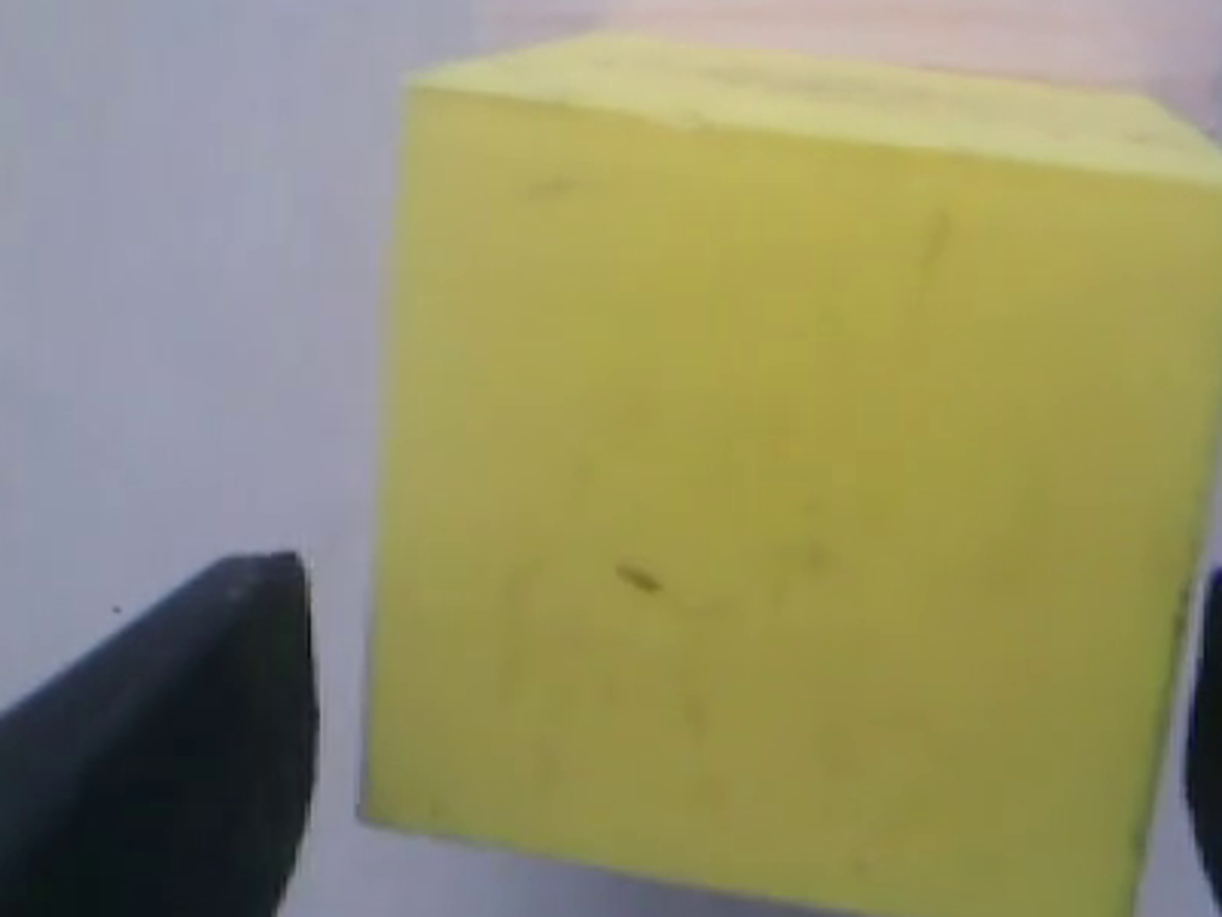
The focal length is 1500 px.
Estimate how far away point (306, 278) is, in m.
0.25
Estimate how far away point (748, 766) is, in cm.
10.9
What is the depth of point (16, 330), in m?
0.26
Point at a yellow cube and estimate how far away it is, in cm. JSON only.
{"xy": [809, 373], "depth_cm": 10.2}
